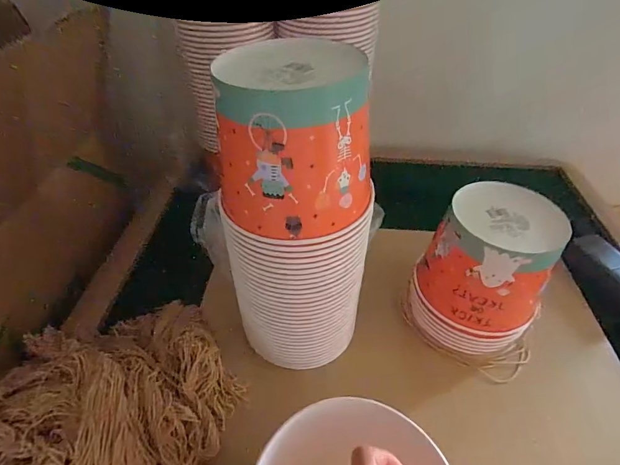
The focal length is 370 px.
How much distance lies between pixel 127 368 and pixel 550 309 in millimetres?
580

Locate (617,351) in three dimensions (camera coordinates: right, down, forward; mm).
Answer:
(437, 170, 542)

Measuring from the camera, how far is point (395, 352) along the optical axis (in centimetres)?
56.7

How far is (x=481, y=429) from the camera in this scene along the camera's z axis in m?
0.48

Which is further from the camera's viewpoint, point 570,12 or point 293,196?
point 570,12

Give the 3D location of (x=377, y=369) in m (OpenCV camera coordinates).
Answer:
(0.103, 0.209, 0.572)

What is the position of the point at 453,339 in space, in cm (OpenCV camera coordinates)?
(19.7, 14.7, 51.7)

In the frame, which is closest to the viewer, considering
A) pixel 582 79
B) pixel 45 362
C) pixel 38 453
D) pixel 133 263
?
pixel 38 453

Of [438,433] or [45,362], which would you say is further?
[438,433]

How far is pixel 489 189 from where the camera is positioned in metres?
0.47

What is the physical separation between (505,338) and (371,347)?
0.19 meters

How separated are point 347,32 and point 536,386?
1.885ft

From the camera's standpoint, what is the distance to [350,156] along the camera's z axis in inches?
12.29

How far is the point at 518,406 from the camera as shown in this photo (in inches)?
18.88

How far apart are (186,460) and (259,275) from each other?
20.3cm

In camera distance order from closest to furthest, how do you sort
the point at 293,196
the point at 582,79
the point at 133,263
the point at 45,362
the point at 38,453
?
the point at 293,196 → the point at 38,453 → the point at 45,362 → the point at 133,263 → the point at 582,79

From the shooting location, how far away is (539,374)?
1.648ft

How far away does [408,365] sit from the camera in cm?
55.5

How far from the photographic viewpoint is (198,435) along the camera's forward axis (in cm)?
40.6

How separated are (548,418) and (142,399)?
479 mm

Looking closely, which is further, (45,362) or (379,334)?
(379,334)

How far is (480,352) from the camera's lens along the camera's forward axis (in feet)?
1.64

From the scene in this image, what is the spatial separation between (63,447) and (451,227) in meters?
0.46
